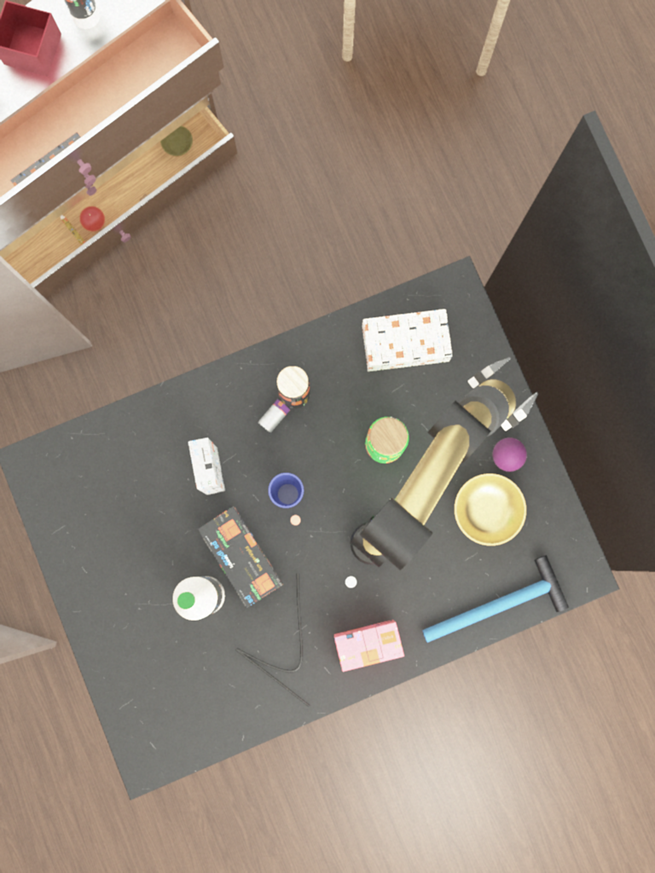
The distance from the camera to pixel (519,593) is 2.08 meters.
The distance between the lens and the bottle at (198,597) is 1.86 meters.
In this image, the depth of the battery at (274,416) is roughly 2.11 meters.
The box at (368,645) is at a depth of 2.01 meters.
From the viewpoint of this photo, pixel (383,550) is 1.35 meters away.
